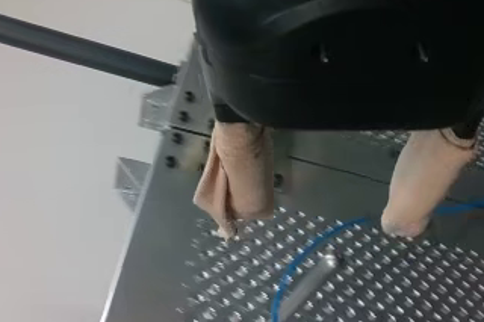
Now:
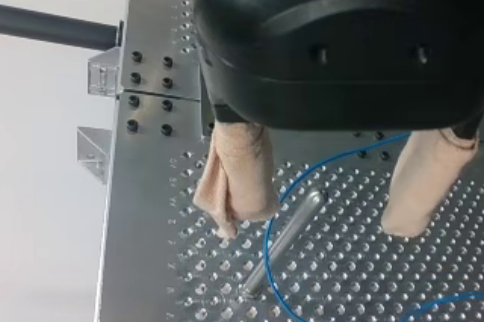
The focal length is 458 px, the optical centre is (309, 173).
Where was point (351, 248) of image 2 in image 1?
[375, 318]
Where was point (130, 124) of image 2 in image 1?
[168, 160]
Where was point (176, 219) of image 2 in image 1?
[194, 262]
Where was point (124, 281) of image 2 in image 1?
[130, 319]
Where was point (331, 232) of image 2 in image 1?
[355, 296]
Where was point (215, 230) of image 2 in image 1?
[231, 277]
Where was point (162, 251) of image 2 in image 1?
[174, 292]
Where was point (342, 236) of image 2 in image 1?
[366, 303]
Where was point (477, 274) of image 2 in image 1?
out of view
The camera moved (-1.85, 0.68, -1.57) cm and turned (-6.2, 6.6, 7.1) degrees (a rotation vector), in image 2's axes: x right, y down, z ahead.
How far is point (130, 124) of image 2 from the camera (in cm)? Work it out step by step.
Same point in image 1: (168, 160)
Lens distortion: small
With the camera's turn undone = (168, 160) rotated by (6.2, -6.6, -7.1) degrees = (103, 130)
Parallax in x = 103 - 130 = -27 px
Pixels from centre = 103 - 309 = -206 px
Depth = (focal length · move right - pixels from centre · move ahead) / parallax = (458 · (-1.85) - (-206) · (-1.57)) / (-27) = (-847.3 - 323.42) / (-27) = -1170.72 / (-27) = 43.4 cm
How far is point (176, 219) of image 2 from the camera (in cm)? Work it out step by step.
Same point in image 1: (194, 262)
Lens distortion: small
With the camera's turn undone = (194, 262) rotated by (6.2, -6.6, -7.1) degrees = (148, 231)
Parallax in x = 148 - 176 = -28 px
Pixels from centre = 148 - 309 = -161 px
Depth = (focal length · move right - pixels from centre · move ahead) / parallax = (458 · (-1.85) - (-161) · (-1.57)) / (-28) = (-847.3 - 252.77) / (-28) = -1100.07 / (-28) = 39.3 cm
